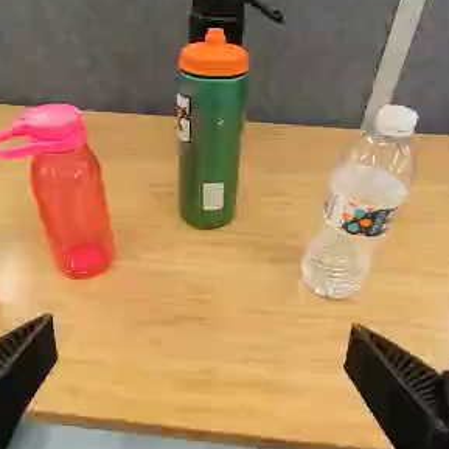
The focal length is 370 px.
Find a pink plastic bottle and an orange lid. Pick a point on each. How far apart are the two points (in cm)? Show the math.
Pink plastic bottle: at (67, 182), depth ≈ 33.0 cm
Orange lid: at (212, 58), depth ≈ 34.7 cm
Offset across the image ≈ 17.6 cm
Depth offset = 34.7 − 33.0 = 1.7 cm
Total distance = √(offset across the image² + depth offset²) = √(17.6² + 1.7²) = 17.7 cm
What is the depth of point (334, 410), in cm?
30.0
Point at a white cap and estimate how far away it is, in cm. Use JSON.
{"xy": [395, 120], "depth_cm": 27.2}
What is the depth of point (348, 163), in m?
0.310
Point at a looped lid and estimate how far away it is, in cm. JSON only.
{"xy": [53, 128], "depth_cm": 30.1}
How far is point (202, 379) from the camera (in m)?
0.317
